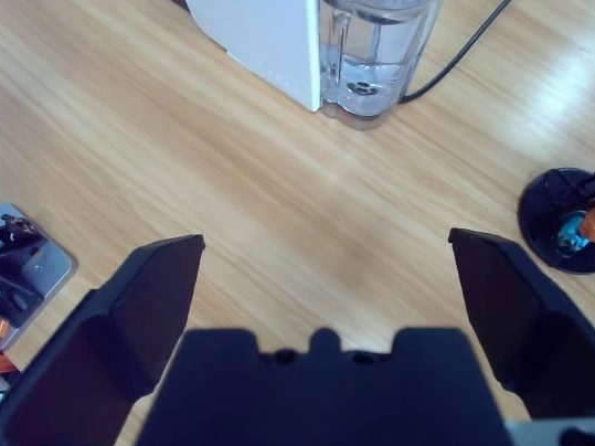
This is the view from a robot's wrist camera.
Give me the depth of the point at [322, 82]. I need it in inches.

12.8

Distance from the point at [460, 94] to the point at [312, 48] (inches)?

7.3

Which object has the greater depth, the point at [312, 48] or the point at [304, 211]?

point at [304, 211]

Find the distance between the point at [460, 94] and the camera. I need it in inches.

14.2

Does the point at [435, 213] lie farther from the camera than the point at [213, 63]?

no

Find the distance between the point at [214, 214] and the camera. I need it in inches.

13.5

